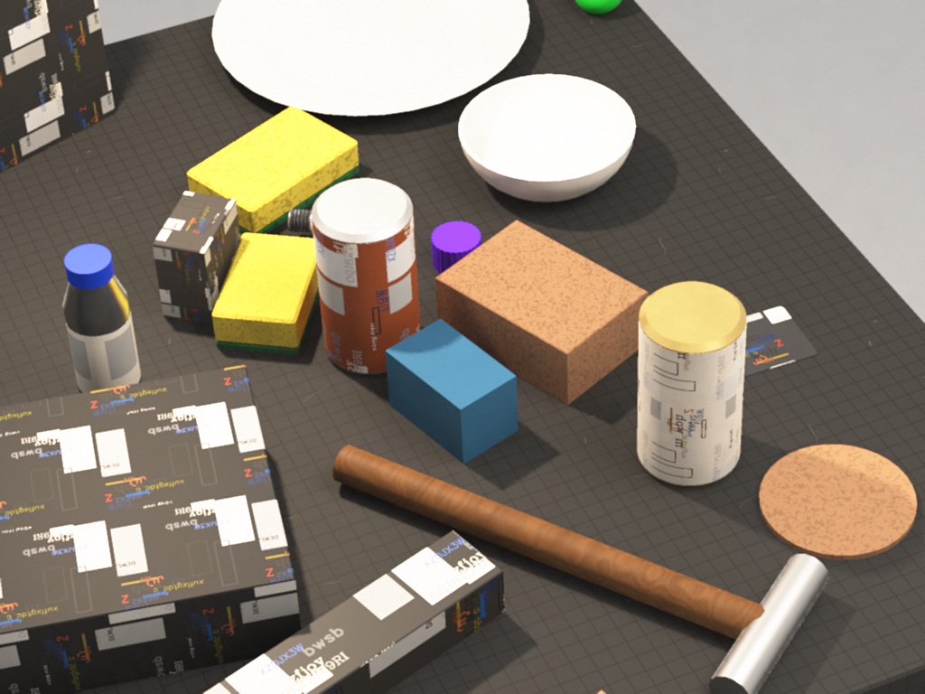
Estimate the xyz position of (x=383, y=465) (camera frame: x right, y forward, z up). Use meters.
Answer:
(-0.050, 1.582, -0.075)

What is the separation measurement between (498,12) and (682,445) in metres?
0.54

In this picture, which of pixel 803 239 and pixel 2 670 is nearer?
pixel 2 670

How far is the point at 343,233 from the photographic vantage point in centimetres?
160.5

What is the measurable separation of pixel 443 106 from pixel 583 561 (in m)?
0.51

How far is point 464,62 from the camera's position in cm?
193.5

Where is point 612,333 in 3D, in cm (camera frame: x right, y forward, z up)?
(10.0, 165.6, 0.9)

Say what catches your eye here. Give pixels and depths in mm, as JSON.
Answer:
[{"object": "box", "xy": [542, 310], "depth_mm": 1656}]

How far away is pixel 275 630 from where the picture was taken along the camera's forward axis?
1487 millimetres

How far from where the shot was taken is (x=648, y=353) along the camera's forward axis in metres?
1.53

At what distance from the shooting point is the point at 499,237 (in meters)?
1.72

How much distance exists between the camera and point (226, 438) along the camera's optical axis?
5.096 ft

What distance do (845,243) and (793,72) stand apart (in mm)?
1778

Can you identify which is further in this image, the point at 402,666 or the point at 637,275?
the point at 637,275

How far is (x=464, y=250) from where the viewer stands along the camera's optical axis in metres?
1.74

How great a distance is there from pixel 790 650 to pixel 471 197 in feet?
1.58

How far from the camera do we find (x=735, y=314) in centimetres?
153.2

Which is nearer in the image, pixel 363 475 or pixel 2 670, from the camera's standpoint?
pixel 2 670
